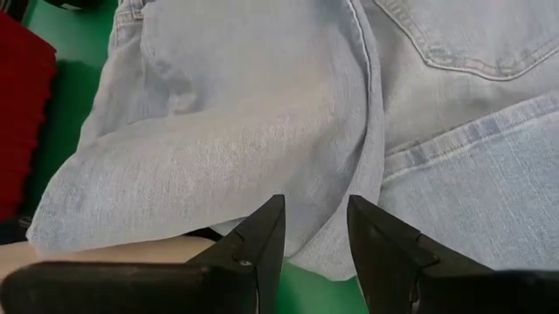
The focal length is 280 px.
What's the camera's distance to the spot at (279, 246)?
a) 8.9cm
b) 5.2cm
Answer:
a
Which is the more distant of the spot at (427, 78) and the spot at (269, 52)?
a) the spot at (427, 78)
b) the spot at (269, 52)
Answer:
b
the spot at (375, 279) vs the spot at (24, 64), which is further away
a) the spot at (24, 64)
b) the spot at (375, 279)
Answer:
a
